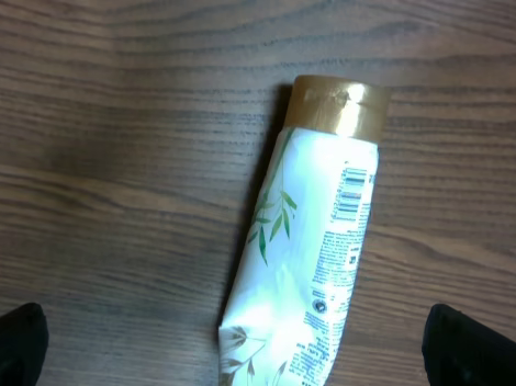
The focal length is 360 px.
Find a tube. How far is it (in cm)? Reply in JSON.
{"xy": [283, 324], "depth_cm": 19.2}
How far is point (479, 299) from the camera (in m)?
0.240
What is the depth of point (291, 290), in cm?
18.7
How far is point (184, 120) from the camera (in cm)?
20.0
